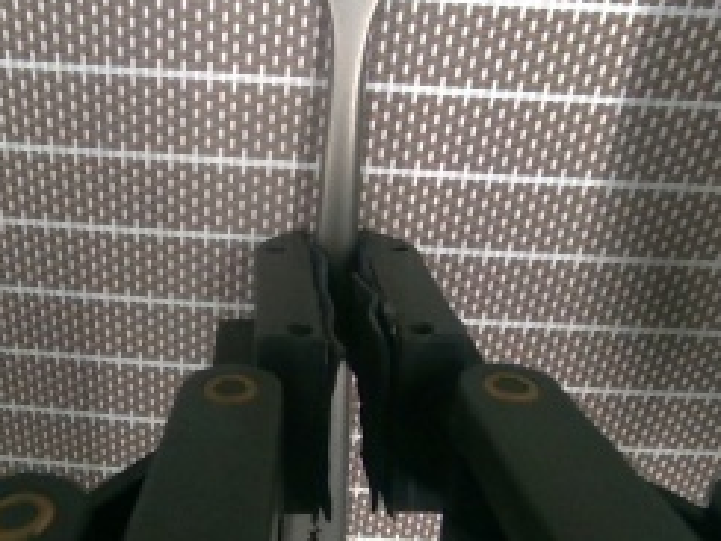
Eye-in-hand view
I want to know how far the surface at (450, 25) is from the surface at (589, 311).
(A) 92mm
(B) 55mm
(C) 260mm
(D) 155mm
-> (B) 55mm
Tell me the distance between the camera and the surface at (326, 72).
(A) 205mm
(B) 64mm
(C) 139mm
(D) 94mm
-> (D) 94mm
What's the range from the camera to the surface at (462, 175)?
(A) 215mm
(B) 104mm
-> (B) 104mm
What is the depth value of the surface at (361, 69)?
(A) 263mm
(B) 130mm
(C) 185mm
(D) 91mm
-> (D) 91mm
